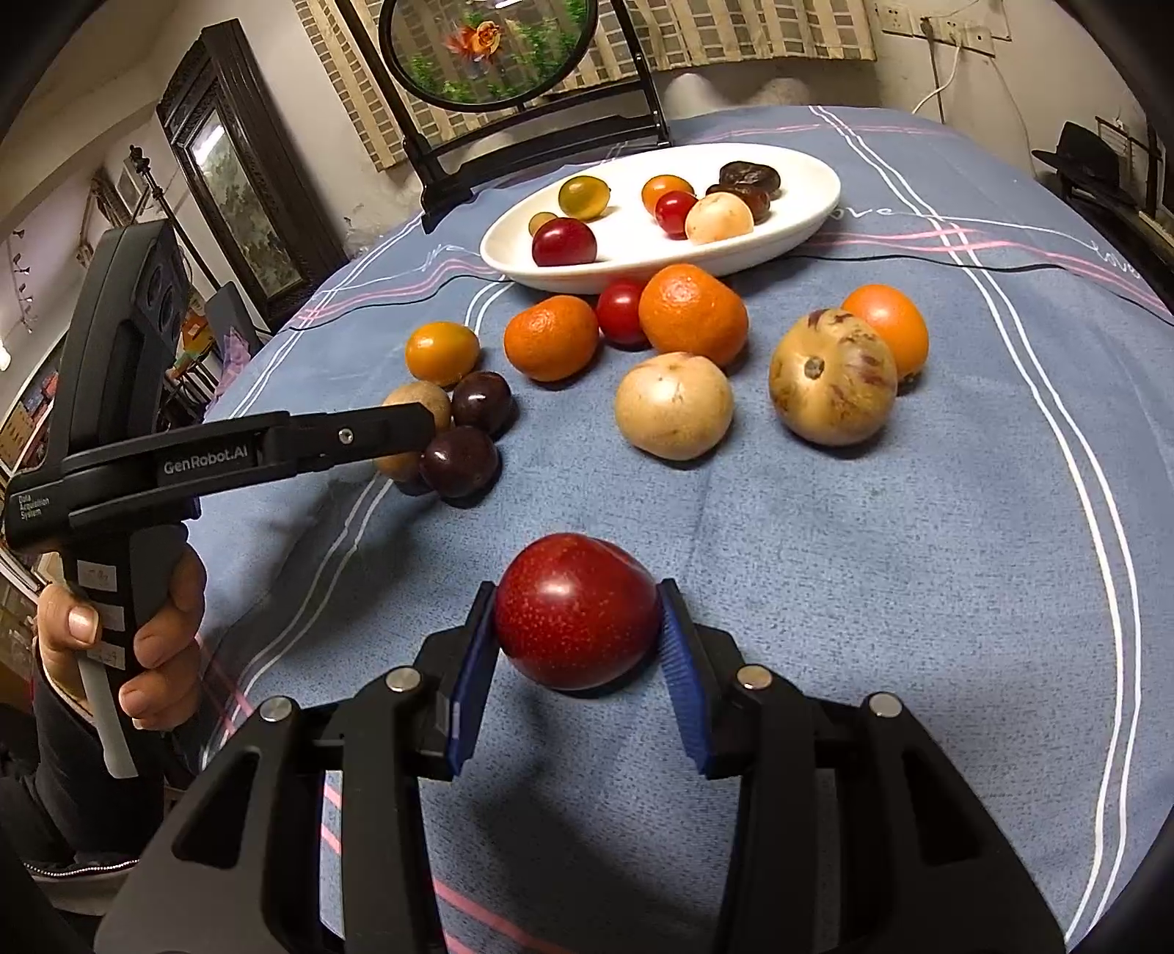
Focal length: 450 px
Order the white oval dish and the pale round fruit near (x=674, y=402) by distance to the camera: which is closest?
pale round fruit
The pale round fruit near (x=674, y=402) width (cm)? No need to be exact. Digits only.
4
